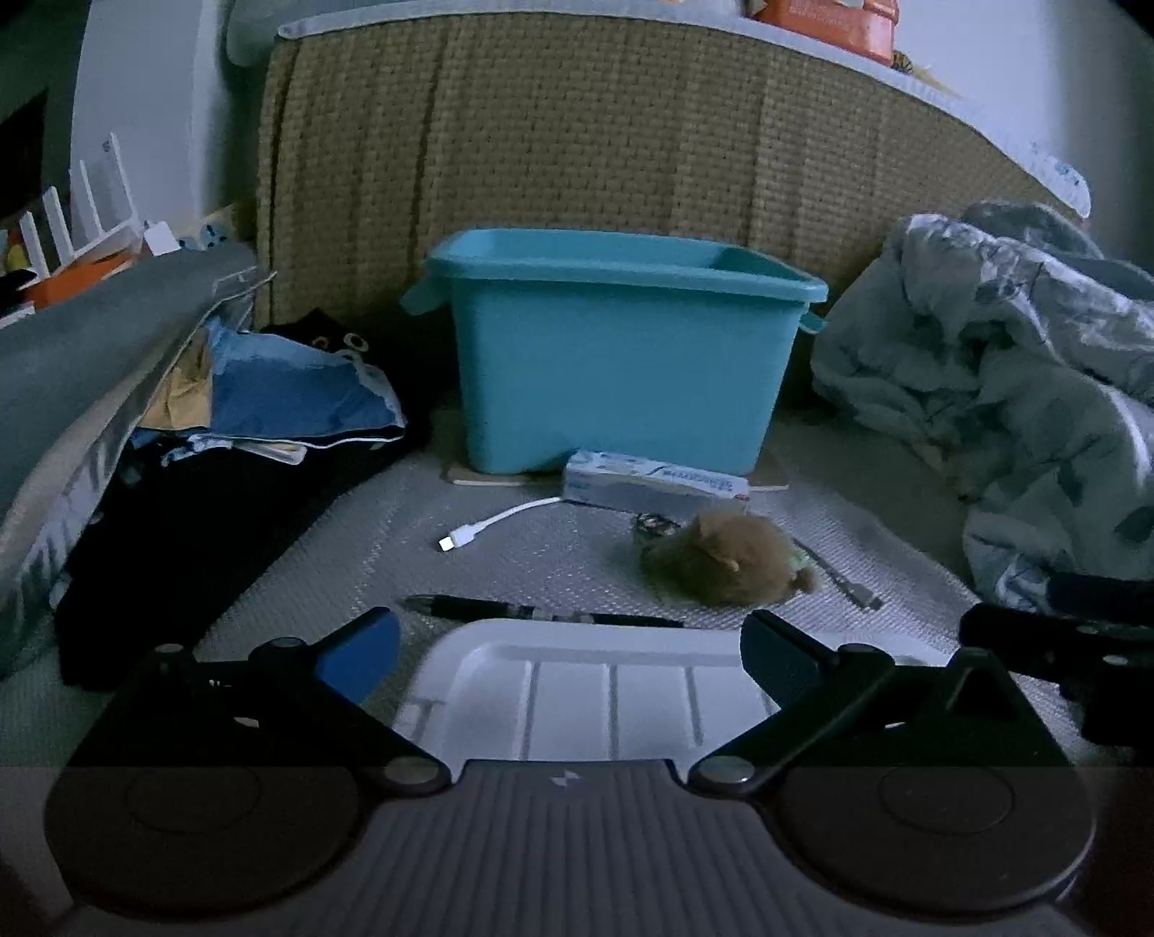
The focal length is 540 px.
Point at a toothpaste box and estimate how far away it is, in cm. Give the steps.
Location: (653, 481)
Endpoints: (562, 473), (744, 508)
Size in pixels = sqrt((744 - 562)^2 + (508 - 473)^2) = 185 px
Actual size ≈ 11.8 cm
Distance from the camera = focal length * actual size / size in pixels = 540 * 11.8 / 185 = 34.4 cm
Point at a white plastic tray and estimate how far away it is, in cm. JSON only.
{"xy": [578, 693], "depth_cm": 21.2}
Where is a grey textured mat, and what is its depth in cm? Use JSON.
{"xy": [549, 563], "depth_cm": 30.2}
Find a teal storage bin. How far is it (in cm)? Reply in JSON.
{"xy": [621, 361], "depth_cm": 33.3}
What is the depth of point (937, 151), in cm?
44.7
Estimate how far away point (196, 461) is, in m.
0.282
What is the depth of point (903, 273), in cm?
37.9
